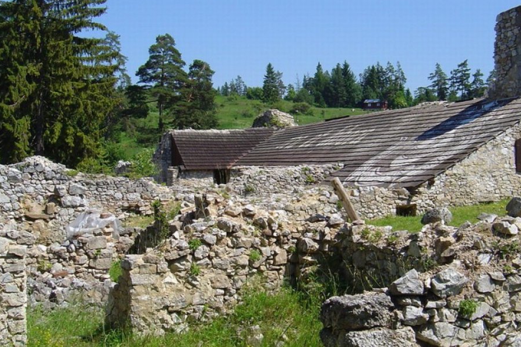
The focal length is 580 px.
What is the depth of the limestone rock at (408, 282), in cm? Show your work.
Edge pixels: (388, 287), (424, 286)
Actual span: about 34.0 cm
Apparent span = sqrt((424 - 388)^2 + (287 - 286)^2) = 36 px
Depth = focal length * actual span / apparent span = 580 * 34.0 / 36 = 547.8 cm
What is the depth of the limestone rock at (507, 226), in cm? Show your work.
Edge pixels: (492, 227), (518, 228)
Actual span: about 28.2 cm
Apparent span = sqrt((518 - 492)^2 + (228 - 227)^2) = 26 px
Depth = focal length * actual span / apparent span = 580 * 28.2 / 26 = 629.1 cm
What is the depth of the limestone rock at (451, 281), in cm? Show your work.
Edge pixels: (430, 281), (467, 281)
Actual span: about 35.0 cm
Apparent span = 467 - 430 = 37 px
Depth = focal length * actual span / apparent span = 580 * 35.0 / 37 = 548.6 cm
